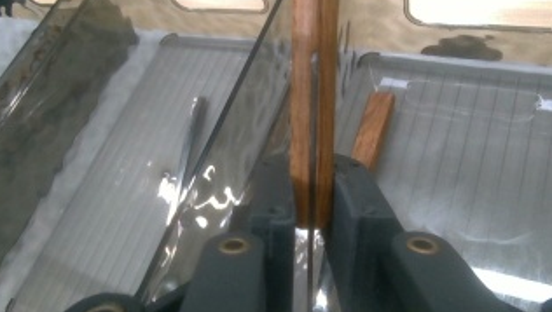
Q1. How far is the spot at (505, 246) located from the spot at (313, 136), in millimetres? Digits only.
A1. 157

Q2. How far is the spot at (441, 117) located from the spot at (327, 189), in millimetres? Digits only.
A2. 171

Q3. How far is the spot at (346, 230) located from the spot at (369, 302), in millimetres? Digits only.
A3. 15

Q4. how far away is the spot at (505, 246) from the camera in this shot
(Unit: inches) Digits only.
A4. 7.5

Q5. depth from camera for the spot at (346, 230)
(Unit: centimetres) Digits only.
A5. 7.8

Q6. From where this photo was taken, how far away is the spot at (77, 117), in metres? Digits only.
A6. 0.288

